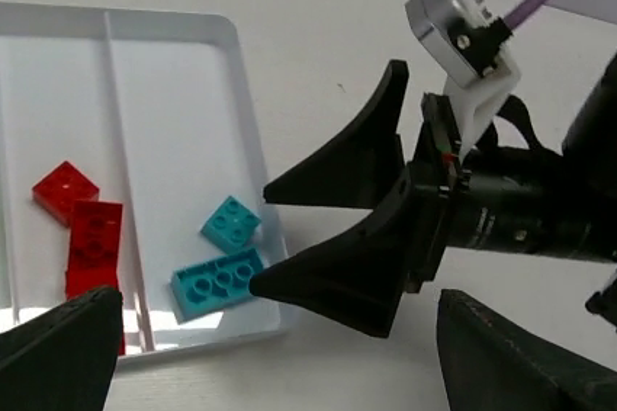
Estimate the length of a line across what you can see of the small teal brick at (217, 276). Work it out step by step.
Physical span ~ 3.5 cm
Endpoints: (212, 260), (227, 307)
Apparent span = sqrt((227 - 212)**2 + (307 - 260)**2) = 49 px
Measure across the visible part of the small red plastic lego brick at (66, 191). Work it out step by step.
Physical span ~ 3.6 cm
Endpoints: (47, 211), (84, 174)
Apparent span = sqrt((84 - 47)**2 + (211 - 174)**2) = 52 px
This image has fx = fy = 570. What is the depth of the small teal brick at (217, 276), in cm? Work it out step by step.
Distance from the camera = focal length * physical span / apparent span = 570 * 3.5 / 49 = 40.7 cm
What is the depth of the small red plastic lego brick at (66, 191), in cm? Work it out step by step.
Distance from the camera = focal length * physical span / apparent span = 570 * 3.6 / 52 = 39.5 cm
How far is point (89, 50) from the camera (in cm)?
45.1
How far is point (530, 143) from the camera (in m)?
0.32
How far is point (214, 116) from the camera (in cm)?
47.2
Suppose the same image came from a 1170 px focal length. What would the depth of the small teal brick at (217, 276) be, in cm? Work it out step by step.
Distance from the camera = focal length * physical span / apparent span = 1170 * 3.5 / 49 = 83.6 cm
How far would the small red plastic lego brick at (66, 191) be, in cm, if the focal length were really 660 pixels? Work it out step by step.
Distance from the camera = focal length * physical span / apparent span = 660 * 3.6 / 52 = 45.7 cm
